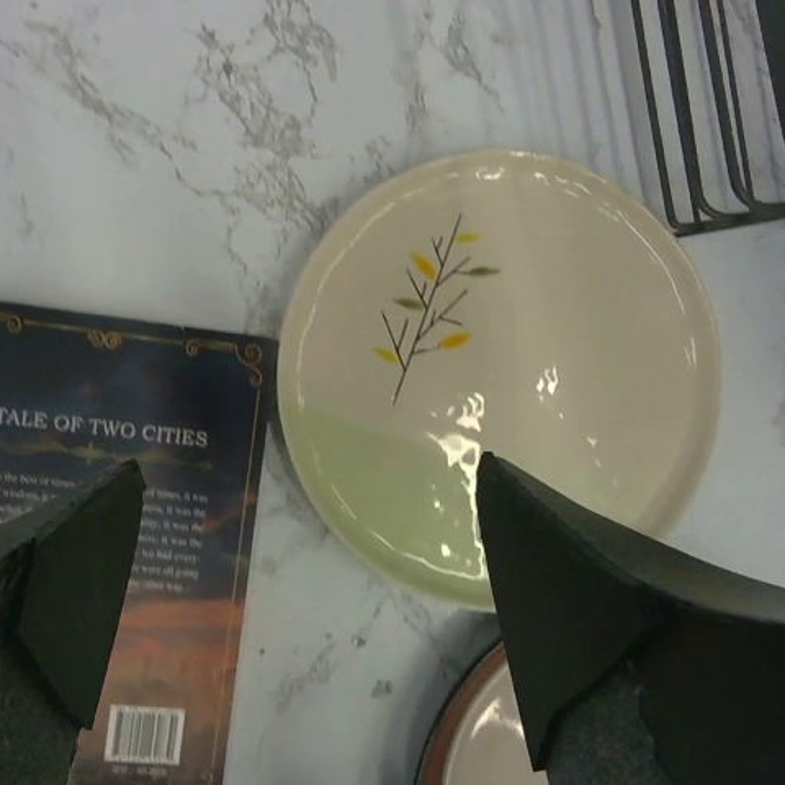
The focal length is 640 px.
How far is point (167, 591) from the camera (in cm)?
26.6
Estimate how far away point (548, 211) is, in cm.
30.3
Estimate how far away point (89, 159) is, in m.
0.288
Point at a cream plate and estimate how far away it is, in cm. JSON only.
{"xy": [497, 303], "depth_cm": 30.0}
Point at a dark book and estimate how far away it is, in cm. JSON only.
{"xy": [30, 399], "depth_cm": 25.9}
